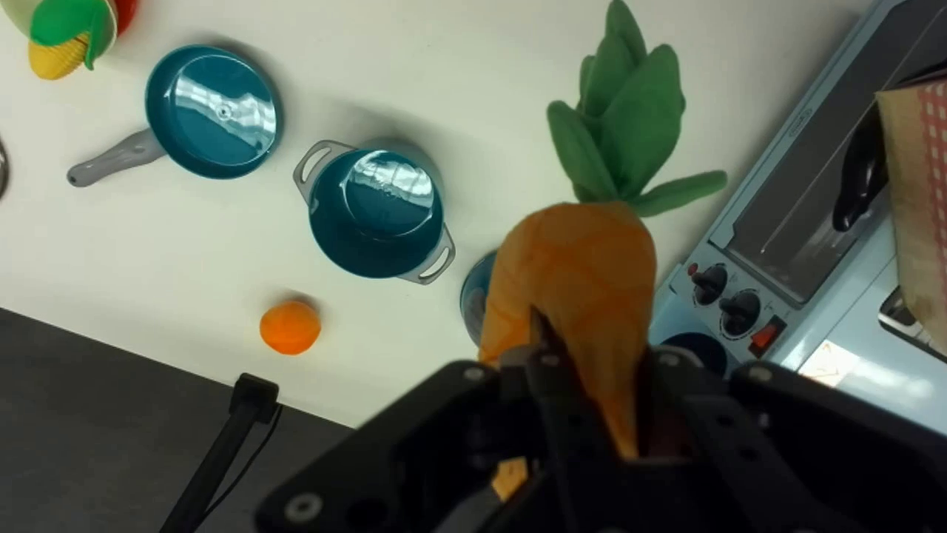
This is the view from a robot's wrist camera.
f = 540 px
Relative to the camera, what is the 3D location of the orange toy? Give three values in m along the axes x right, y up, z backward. [-0.186, -0.060, -0.544]
